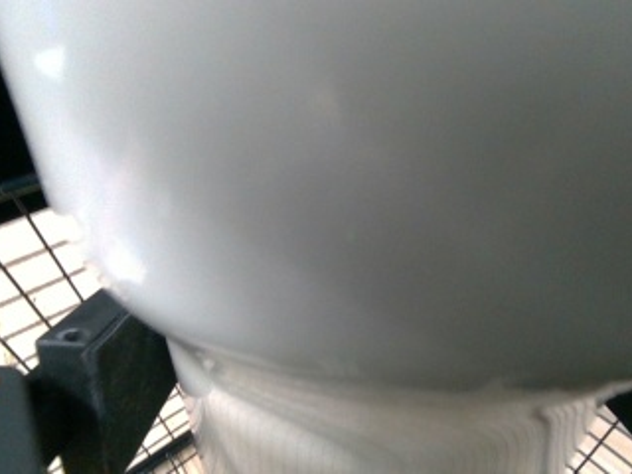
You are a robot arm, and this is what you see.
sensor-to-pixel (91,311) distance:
0.072 metres
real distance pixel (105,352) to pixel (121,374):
0.006 metres
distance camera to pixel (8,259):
0.355 metres
